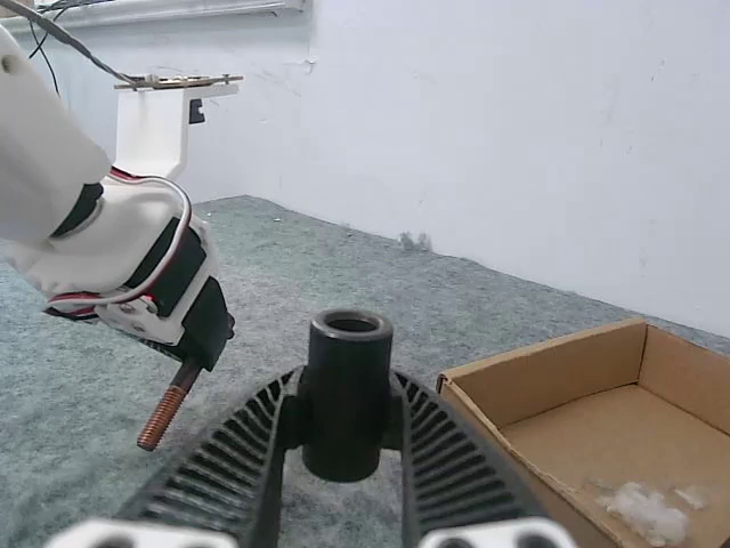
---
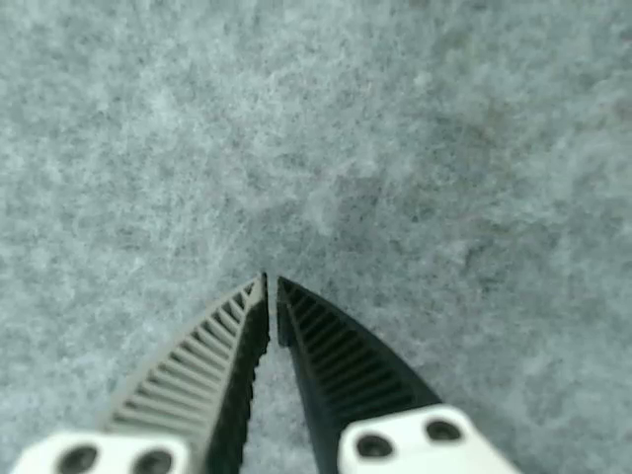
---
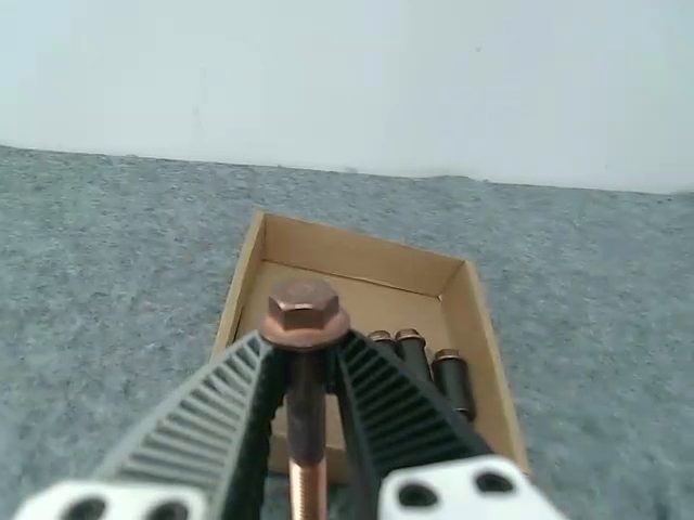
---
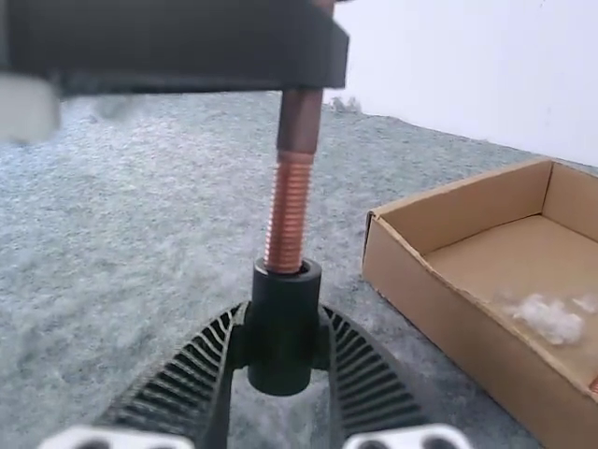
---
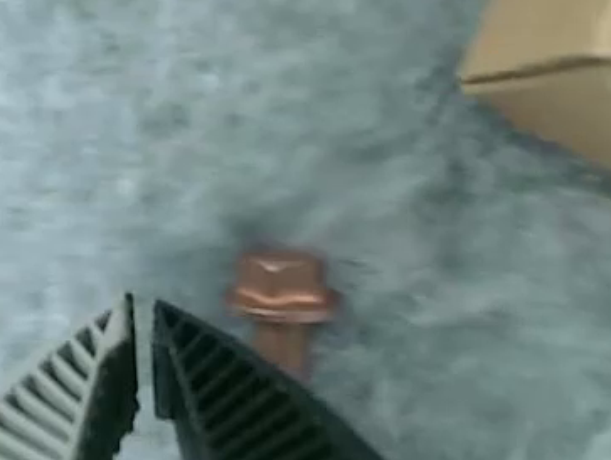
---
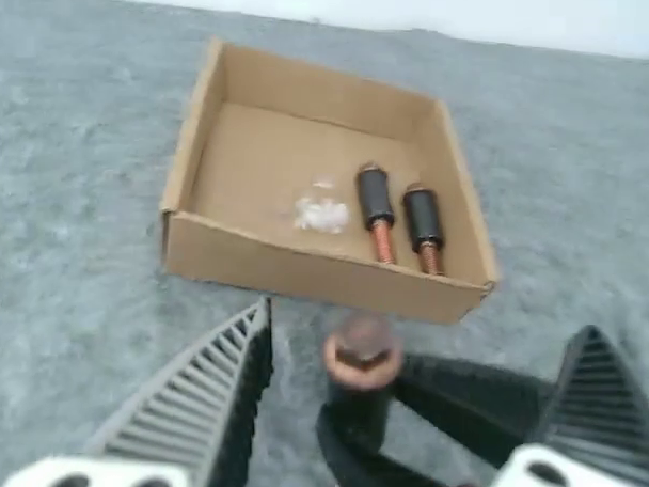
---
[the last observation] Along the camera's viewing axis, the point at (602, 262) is 12.1 in out.
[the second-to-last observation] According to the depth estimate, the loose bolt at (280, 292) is 5.0 in from the camera.
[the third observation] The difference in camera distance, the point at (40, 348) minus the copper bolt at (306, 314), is 6.5 in.
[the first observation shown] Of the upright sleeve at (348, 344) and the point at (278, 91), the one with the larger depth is the point at (278, 91).
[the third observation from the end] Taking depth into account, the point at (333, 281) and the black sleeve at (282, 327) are 5.3 in apart.
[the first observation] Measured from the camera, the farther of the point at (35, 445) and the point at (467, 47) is the point at (467, 47).
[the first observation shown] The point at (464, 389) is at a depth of 9.6 in.
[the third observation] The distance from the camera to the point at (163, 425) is 3.5 in.
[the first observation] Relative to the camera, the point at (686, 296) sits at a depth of 17.3 in.
